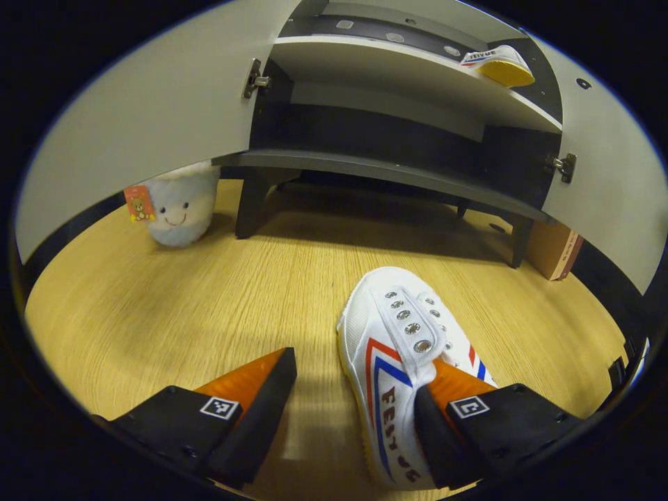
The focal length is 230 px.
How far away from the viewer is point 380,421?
0.298ft

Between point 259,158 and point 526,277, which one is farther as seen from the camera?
point 526,277

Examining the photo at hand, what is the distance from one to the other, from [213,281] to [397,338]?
195 mm

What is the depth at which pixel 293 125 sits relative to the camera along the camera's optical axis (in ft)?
1.395

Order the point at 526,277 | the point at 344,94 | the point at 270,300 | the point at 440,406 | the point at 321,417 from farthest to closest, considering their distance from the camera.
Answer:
the point at 344,94, the point at 526,277, the point at 270,300, the point at 321,417, the point at 440,406

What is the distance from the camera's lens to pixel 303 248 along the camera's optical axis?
29.5 centimetres

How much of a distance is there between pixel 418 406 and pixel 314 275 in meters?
0.191

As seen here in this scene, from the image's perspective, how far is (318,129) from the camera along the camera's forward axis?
0.433 m

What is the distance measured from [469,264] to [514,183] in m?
0.233

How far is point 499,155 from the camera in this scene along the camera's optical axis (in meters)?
0.356

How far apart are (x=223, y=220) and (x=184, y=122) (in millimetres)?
251

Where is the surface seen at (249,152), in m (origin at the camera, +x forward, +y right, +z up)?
(0.228, -0.101, 0.132)

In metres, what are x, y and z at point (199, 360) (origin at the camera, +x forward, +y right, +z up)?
(0.133, -0.109, -0.098)

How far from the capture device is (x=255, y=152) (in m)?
0.235

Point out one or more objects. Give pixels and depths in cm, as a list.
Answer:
- floor (179, 312): 16.8 cm

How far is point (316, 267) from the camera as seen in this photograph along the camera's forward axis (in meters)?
0.262

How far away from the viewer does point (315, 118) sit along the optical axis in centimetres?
41.6

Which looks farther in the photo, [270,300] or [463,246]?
[463,246]
